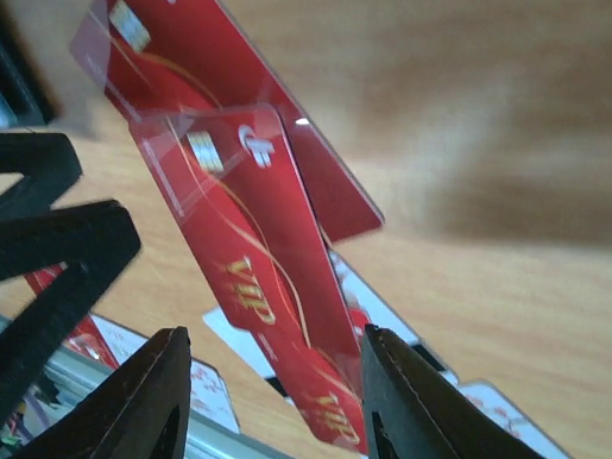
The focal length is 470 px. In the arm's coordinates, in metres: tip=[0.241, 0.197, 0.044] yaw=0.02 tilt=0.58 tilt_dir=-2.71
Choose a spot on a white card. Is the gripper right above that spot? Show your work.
White card: pixel (485, 397)
Going straight down, the gripper lands at: (348, 244)
Gap right in the picture ~ 0.044 m
Gap up in the picture ~ -0.039 m
Picture right, in the arm's axes = (cos(yaw), sin(yaw)) = (cos(0.02), sin(0.02)) = (1.000, 0.020)
Picture up, in the arm's axes = (-sin(yaw), cos(yaw)) = (-0.020, 1.000)
Move = gap right * picture right + gap up * picture up = 0.044 * (1.000, 0.020) + (-0.039) * (-0.020, 1.000) = (0.045, -0.038) m
Target = tip + move = (0.241, 0.197) + (0.045, -0.038) = (0.286, 0.159) m
Length of the move = sqrt(0.045**2 + (-0.038)**2) = 0.059 m
Lined up (within 0.02 m)? 0.059 >= 0.02, so no
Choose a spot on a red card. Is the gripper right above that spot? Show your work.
Red card: pixel (158, 42)
Going straight down, the gripper lands at: (348, 244)
Gap right in the picture ~ -0.052 m
Gap up in the picture ~ 0.043 m
Picture right, in the arm's axes = (cos(yaw), sin(yaw)) = (cos(0.02), sin(0.02)) = (1.000, 0.020)
Picture up, in the arm's axes = (-sin(yaw), cos(yaw)) = (-0.020, 1.000)
Move = gap right * picture right + gap up * picture up = -0.052 * (1.000, 0.020) + 0.043 * (-0.020, 1.000) = (-0.053, 0.042) m
Target = tip + move = (0.241, 0.197) + (-0.053, 0.042) = (0.188, 0.239) m
Length of the move = sqrt((-0.053)**2 + 0.042**2) = 0.068 m
Lined up (within 0.02 m)? 0.068 >= 0.02, so no
